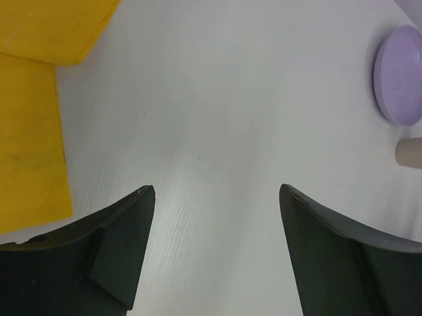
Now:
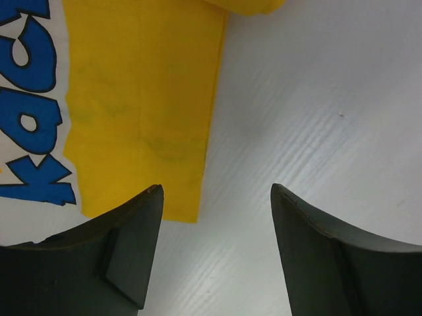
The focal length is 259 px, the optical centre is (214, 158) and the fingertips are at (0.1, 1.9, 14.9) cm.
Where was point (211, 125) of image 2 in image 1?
[63, 137]
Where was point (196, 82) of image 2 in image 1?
[43, 110]
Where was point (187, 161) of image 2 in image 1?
[51, 166]
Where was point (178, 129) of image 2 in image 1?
[37, 143]
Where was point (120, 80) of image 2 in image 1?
out of view
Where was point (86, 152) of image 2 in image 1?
out of view
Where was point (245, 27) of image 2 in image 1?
[66, 74]
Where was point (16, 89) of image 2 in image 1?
out of view
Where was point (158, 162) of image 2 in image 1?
[26, 172]
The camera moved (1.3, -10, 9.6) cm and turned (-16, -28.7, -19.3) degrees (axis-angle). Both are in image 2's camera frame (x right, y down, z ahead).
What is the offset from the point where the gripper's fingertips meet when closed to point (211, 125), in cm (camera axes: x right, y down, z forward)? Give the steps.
Match in image 1: (63, 137)
Lens distortion: small
Without the rotation = (63, 137) rotated by (16, 28.7, 19.3) degrees = (226, 42)
Disparity in y = 42 − 125 = -83 px
Pixels from centre = 42 − 158 = -116 px
Depth = (focal length × move down − pixels from centre × move ahead) / disparity = (259 × (-10) − (-116) × 9.6) / (-83) = (-2590 − (-1113.6)) / (-83) = -1476.4 / (-83) = 17.8 cm
Right of the camera = (x − centre x) × depth / focal length = (211 − 214) × 17.8 / 259 = -0.2 cm
Down from the camera = (y − centre y) × depth / focal length = (125 − 158) × 17.8 / 259 = -2.3 cm
From the fingertips = (right, down, depth) − fingertips = (-0.2, -2.3, 17.8) − (0.1, 1.9, 14.9) = (-0.3, -4.2, 2.9) cm
Between the fingers? no
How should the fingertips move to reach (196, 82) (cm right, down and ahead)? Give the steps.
Match in image 1: (43, 110)
Lens distortion: small
Without the rotation = (43, 110) rotated by (16, 28.7, 19.3) degrees = (217, 12)
Disparity in y = 12 − 82 = -70 px
Pixels from centre = 12 − 158 = -146 px
Depth = (focal length × move down − pixels from centre × move ahead) / disparity = (259 × (-10) − (-146) × 9.6) / (-70) = (-2590 − (-1401.6)) / (-70) = -1188.4 / (-70) = 17.0 cm
Right of the camera = (x − centre x) × depth / focal length = (196 − 214) × 17.0 / 259 = -1.2 cm
Down from the camera = (y − centre y) × depth / focal length = (82 − 158) × 17.0 / 259 = -5.0 cm
From the fingertips = (right, down, depth) − fingertips = (-1.2, -5.0, 17.0) − (0.1, 1.9, 14.9) = (-1.3, -6.9, 2.1) cm
Between the fingers? no
